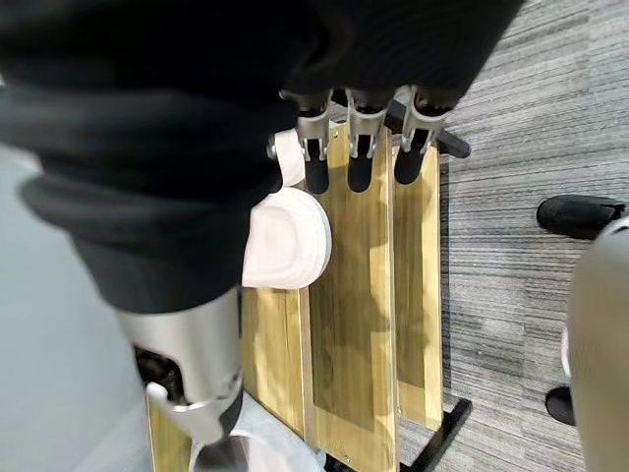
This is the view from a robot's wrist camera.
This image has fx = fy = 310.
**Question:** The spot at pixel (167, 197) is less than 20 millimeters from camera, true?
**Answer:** No.

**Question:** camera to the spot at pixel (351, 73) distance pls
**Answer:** 61 millimeters.

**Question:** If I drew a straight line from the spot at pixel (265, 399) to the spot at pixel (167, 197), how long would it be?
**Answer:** 371 millimeters.

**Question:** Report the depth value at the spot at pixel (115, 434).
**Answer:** 383 millimeters.

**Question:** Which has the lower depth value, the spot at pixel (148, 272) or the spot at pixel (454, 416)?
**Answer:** The spot at pixel (148, 272).

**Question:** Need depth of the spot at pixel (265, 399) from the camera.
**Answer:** 367 millimeters.

